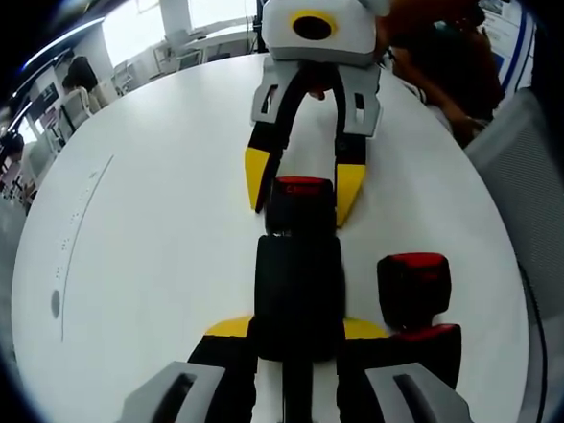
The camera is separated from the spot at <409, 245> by 14.1 cm.
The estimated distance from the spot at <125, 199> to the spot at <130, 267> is 9.2 cm.
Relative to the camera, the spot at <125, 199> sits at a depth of 18.9 cm.
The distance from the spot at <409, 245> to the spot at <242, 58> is 61.2 cm.
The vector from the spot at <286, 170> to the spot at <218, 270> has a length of 10.8 cm.
